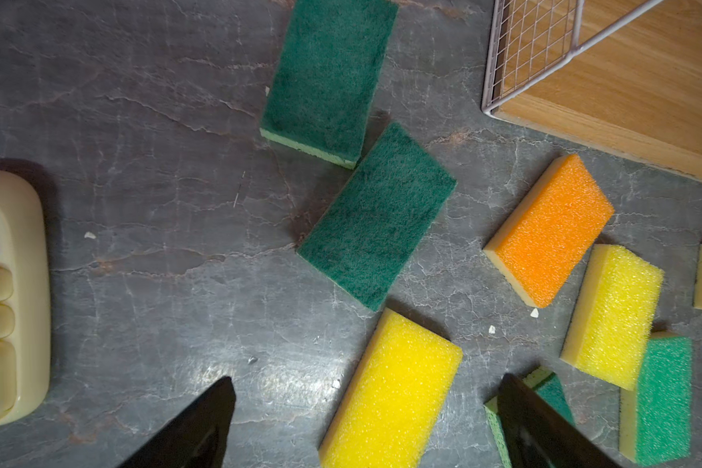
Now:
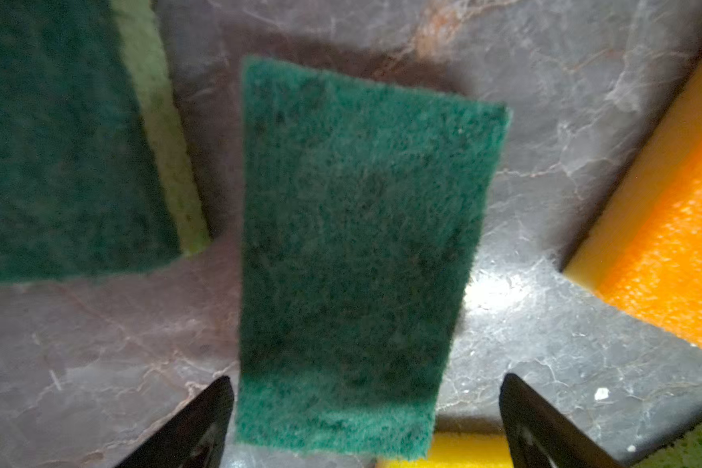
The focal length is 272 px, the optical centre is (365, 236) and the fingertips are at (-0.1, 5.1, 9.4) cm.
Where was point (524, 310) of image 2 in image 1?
[465, 262]
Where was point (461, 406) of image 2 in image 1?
[427, 308]
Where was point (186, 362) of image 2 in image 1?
[308, 220]
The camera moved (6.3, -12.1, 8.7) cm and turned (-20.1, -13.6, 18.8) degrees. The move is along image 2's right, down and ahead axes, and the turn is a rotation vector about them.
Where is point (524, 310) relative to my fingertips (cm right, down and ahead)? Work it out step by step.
Match in image 1: (465, 262)
Lens distortion: small
Corrected for the turn = (465, 262) rotated by (20.1, 13.6, -18.8) degrees = (541, 110)
Shift in y = 110 - 310 = -200 px
Pixels from centre = 110 - 236 = -126 px
Depth = (focal length * move down - pixels from centre * move ahead) / shift = (272 * (-12.1) - (-126) * 8.7) / (-200) = (-3291.2 - (-1096.2)) / (-200) = -2195 / (-200) = 11.0 cm
Right of the camera ~ 6.5 cm
Down from the camera ~ 2.8 cm
Offset = (right, down, depth) - fingertips = (6.5, 2.8, 11.0) - (-0.1, 5.1, 9.4) = (6.6, -2.3, 1.6) cm
Is that point where the fingertips would close? no
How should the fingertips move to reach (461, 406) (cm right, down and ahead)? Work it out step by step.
Match in image 1: (427, 308)
Lens distortion: small
Corrected for the turn = (427, 308) rotated by (20.1, 13.6, -18.8) degrees = (504, 177)
Shift in y = 177 - 406 = -229 px
Pixels from centre = 177 - 236 = -59 px
Depth = (focal length * move down - pixels from centre * move ahead) / shift = (272 * (-12.1) - (-59) * 8.7) / (-229) = (-3291.2 - (-513.3)) / (-229) = -2777.9 / (-229) = 12.1 cm
Right of the camera ~ 4.3 cm
Down from the camera ~ 7.1 cm
Offset = (right, down, depth) - fingertips = (4.3, 7.1, 12.1) - (-0.1, 5.1, 9.4) = (4.4, 2.0, 2.7) cm
Is that point where the fingertips would close? no
